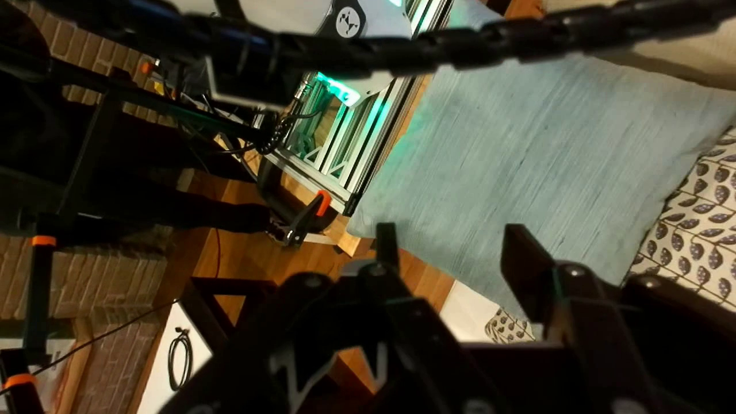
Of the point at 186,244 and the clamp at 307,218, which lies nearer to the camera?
the clamp at 307,218

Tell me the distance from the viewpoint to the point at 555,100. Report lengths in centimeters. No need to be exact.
48 cm

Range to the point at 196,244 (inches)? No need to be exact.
102 in

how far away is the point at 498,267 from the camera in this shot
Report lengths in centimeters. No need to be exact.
50 cm

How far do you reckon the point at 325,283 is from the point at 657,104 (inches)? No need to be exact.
19 in

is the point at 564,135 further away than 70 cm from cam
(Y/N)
N

